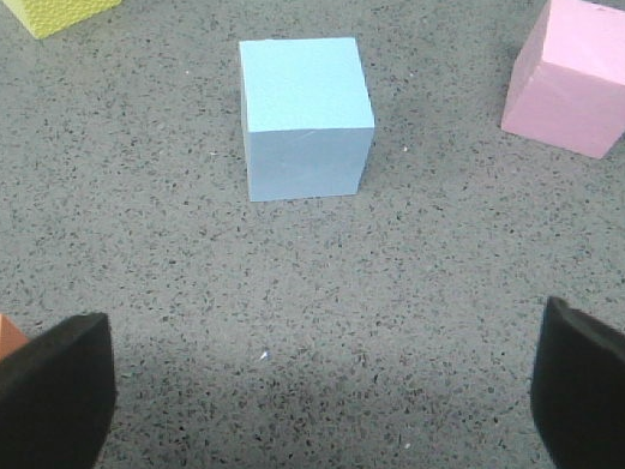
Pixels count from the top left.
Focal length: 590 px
Please report the distance between the lens and the surface at [431, 28]. Roughly is fine.
Answer: ~40 cm
What's the depth to the surface at [476, 299]? Roughly is fine.
Answer: ~30 cm
Tell me how far into the scene the surface at [215, 132] sits, measured from the camera. Roughly is fine.
Answer: ~34 cm
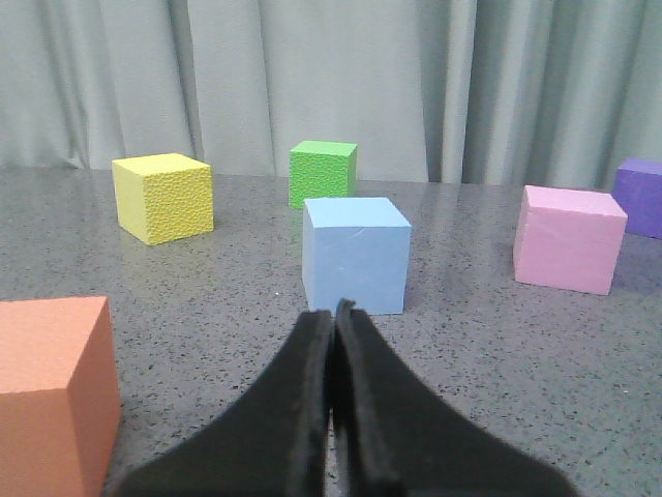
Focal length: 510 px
Please report the distance between the lens and the surface at [204, 139]. Roughly is fine.
Answer: ~63 cm
What's the depth to the surface at [354, 474]? Roughly is fine.
Answer: ~8 cm
Tell me how far into the scene the surface at [378, 347] sits, measured from the camera. Roughly is fine.
Answer: ~10 cm
